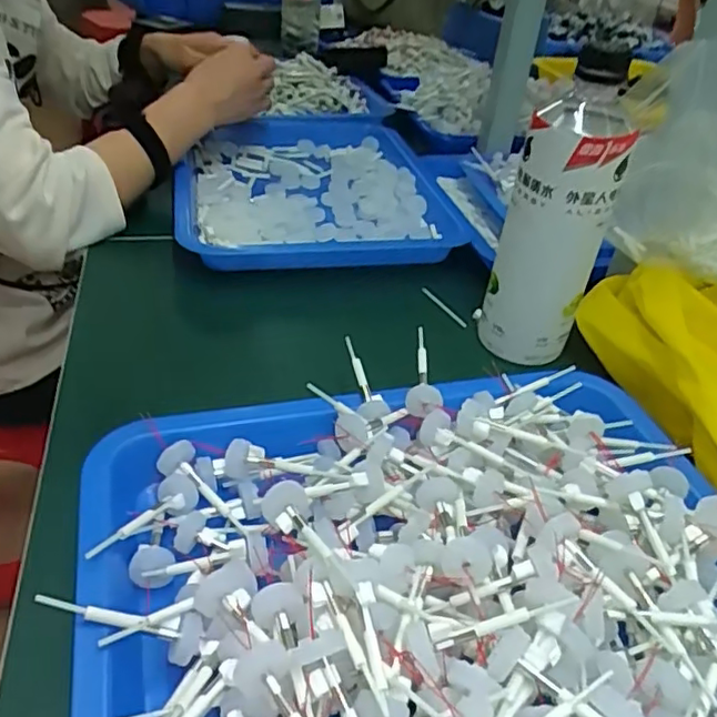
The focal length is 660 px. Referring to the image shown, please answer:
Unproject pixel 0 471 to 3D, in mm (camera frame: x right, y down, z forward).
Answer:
(-712, 224, 1297)

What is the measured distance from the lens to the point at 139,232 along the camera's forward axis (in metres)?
0.592

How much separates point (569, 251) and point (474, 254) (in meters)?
0.154

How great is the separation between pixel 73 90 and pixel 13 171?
417 millimetres

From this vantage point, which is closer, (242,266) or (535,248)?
(535,248)

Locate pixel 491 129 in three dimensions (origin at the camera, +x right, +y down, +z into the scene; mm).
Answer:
(169, -293, 839)

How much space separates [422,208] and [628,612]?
1.557 ft

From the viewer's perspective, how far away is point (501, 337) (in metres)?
0.496

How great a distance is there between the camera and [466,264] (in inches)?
23.35

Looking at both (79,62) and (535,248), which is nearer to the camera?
(535,248)

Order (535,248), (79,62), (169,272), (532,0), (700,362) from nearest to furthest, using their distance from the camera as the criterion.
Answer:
1. (700,362)
2. (535,248)
3. (169,272)
4. (532,0)
5. (79,62)

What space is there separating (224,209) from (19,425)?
0.429m

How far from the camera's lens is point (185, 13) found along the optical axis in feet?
3.995

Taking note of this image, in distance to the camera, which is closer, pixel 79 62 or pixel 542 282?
pixel 542 282

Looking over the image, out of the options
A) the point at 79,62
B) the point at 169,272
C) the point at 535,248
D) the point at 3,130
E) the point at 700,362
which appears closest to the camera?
the point at 700,362

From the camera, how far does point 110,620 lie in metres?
0.269

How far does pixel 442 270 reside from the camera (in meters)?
0.596

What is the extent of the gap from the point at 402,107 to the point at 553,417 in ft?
2.061

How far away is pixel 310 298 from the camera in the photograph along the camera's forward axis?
555 mm

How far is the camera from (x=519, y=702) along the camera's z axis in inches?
9.73

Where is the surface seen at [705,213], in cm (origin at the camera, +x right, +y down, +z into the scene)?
(24.5, -10.3, 46.7)

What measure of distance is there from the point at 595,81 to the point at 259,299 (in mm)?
291

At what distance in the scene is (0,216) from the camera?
0.520 metres
